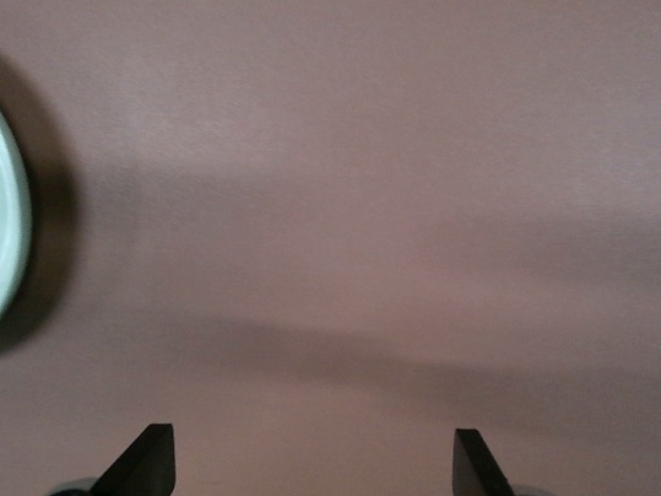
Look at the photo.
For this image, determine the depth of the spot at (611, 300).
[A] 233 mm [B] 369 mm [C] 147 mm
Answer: [A] 233 mm
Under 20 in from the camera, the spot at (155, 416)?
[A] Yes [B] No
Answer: [A] Yes
